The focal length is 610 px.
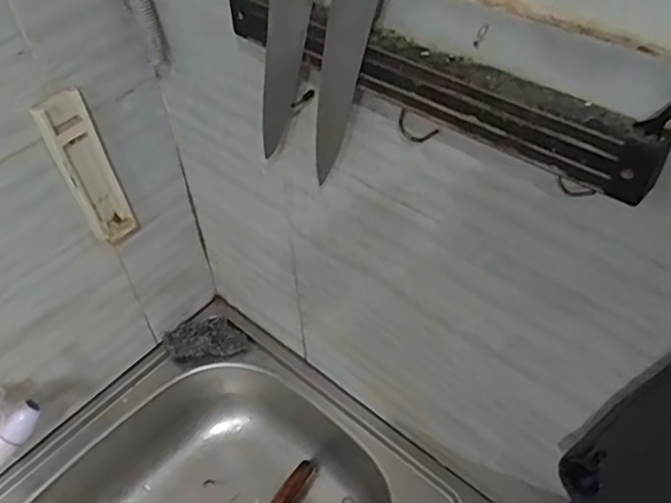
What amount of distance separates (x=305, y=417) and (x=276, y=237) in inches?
11.64

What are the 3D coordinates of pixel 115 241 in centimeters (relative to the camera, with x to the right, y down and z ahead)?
(-26.0, -1.2, 71.9)

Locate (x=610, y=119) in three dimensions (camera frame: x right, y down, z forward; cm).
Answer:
(14.9, -7.2, 33.4)

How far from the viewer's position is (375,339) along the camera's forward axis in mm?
691

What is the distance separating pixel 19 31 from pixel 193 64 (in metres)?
0.159

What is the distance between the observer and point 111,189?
686 millimetres

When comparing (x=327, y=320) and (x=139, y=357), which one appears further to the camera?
(x=139, y=357)

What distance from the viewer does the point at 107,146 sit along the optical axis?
65.9 cm

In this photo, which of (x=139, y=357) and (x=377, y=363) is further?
(x=139, y=357)

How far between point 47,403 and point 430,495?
496mm

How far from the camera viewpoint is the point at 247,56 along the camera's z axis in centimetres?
54.7

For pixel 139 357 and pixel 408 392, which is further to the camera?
pixel 139 357

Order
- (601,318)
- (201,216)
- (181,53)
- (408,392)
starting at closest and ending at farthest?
1. (601,318)
2. (181,53)
3. (408,392)
4. (201,216)

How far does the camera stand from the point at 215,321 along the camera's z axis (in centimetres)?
90.2

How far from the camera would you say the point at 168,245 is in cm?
80.7

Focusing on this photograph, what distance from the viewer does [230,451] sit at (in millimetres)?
921

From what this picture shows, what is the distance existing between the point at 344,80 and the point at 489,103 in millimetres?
119

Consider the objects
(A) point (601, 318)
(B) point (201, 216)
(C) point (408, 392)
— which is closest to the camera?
(A) point (601, 318)

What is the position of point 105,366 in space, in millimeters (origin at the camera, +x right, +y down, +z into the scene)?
(-312, 156, 823)

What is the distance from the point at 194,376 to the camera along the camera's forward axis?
920 mm

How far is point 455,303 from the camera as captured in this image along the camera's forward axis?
0.555 m

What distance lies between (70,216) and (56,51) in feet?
0.593

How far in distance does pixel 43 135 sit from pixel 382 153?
0.340 m
